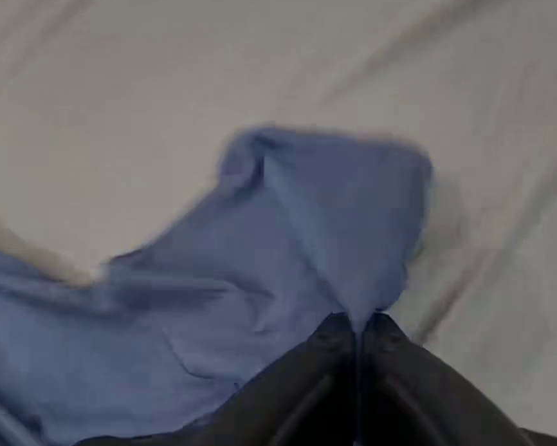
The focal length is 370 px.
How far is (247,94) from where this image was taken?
257 millimetres

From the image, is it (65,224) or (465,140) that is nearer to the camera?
(465,140)

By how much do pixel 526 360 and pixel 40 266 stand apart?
34.3 cm

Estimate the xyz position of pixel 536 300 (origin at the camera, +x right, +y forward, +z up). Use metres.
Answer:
(0.148, 0.177, -0.052)

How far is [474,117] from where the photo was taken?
21.5cm

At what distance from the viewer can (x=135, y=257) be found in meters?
0.23

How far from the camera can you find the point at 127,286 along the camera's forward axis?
0.717 feet

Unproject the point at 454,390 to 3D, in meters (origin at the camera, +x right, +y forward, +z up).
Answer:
(0.036, 0.068, -0.038)

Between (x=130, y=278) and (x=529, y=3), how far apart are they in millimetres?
387

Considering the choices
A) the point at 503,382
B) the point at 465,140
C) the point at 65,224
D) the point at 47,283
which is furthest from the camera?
the point at 65,224

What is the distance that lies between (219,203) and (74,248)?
12.4 cm

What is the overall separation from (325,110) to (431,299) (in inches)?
5.58

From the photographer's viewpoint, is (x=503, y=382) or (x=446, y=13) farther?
(x=446, y=13)

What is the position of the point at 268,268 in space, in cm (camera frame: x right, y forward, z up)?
(-0.6, 20.8, -2.6)

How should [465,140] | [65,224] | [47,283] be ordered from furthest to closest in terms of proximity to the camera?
[65,224]
[47,283]
[465,140]

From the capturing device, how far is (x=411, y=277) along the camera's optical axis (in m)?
0.20

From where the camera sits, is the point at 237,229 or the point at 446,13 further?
the point at 446,13

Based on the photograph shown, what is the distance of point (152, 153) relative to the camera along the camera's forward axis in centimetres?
26.1

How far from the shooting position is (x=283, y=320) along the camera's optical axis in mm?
196

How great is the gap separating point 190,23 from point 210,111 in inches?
4.15

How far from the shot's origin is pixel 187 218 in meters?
0.23

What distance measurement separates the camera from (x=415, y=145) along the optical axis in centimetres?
21.9

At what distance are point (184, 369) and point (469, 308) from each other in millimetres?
167
